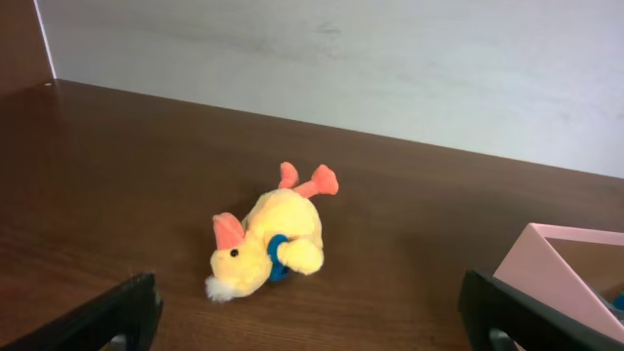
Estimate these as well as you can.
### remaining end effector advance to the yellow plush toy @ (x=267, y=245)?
~0.143 m

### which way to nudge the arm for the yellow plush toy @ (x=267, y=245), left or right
left

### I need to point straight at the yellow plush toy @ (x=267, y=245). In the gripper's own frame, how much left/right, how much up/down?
left 0.038 m, then down 0.098 m

